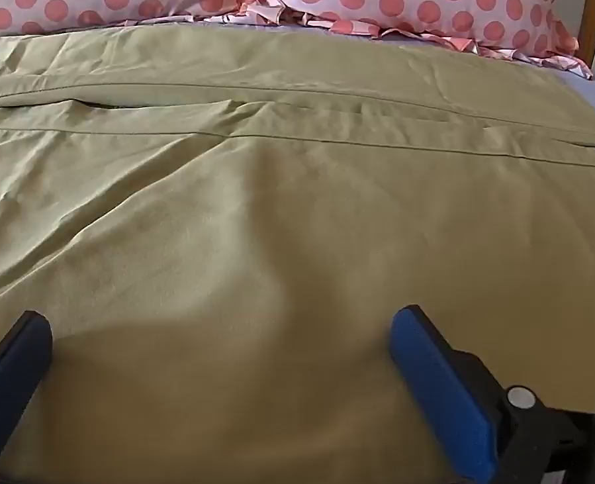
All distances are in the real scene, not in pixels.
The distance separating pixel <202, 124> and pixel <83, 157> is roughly sixty-three millimetres.
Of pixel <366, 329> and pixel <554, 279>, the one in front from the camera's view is pixel <366, 329>.
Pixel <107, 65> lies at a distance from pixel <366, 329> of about two hundred eighty millimetres.
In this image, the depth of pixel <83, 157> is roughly one hundred seventy-seven millimetres.
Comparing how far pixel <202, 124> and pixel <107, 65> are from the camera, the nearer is pixel <202, 124>.
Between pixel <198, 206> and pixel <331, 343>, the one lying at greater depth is pixel <198, 206>.
